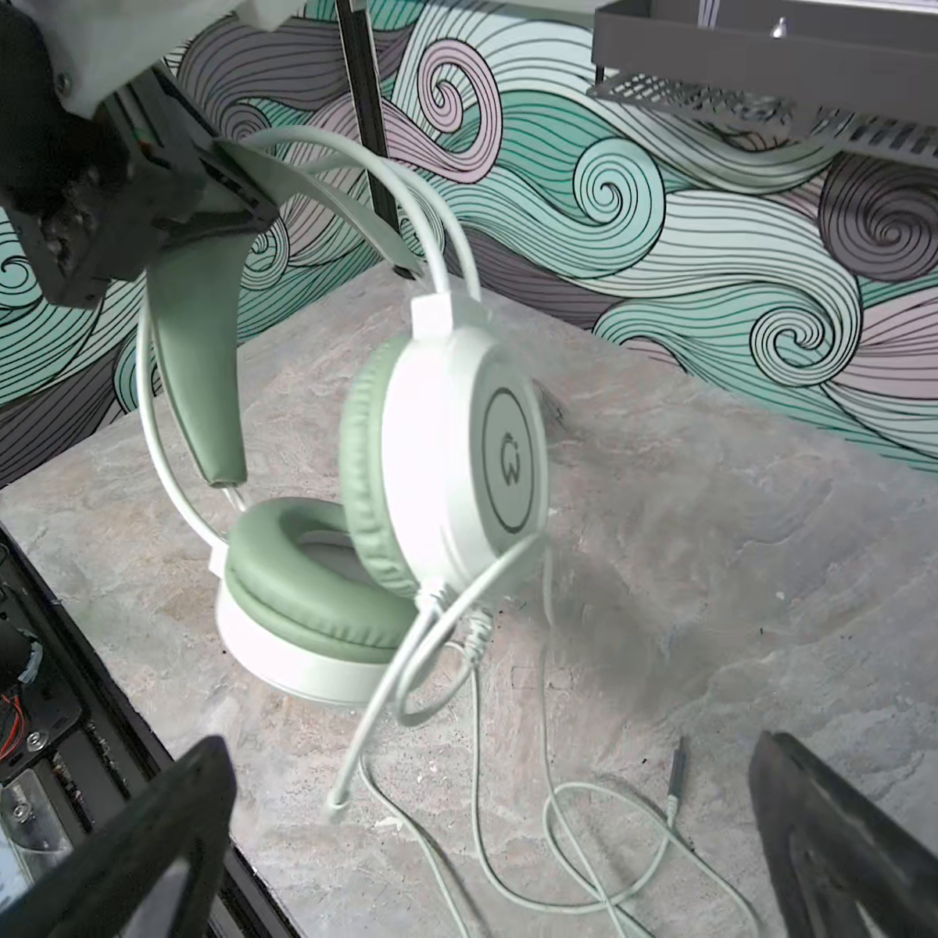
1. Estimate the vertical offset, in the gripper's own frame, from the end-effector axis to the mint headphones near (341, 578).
Down by 1.9in.
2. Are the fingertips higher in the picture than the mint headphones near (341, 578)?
No.
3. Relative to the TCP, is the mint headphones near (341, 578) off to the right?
No.
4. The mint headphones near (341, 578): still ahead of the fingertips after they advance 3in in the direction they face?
Yes.
